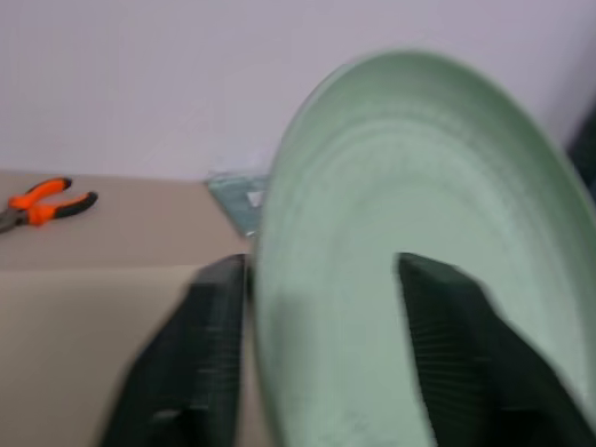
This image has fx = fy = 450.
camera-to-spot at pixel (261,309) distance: 11 cm
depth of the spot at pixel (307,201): 14 cm
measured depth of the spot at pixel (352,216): 16 cm
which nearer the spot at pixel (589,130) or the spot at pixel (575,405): the spot at pixel (575,405)
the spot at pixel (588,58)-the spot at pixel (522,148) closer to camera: the spot at pixel (522,148)
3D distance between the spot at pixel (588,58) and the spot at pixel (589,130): 15 cm
